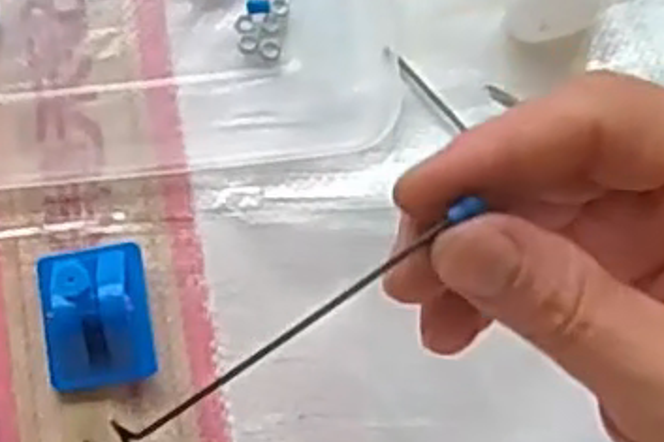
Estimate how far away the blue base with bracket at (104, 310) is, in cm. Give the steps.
Edge pixels: (87, 248), (108, 392)
Physical span ≈ 4.6 cm
Span in pixels = √((108 − 87)² + (392 − 248)²) = 146 px
Focal length ≈ 1120 px
Depth = focal length × physical span / span in pixels = 1120 × 4.6 / 146 = 35.3 cm
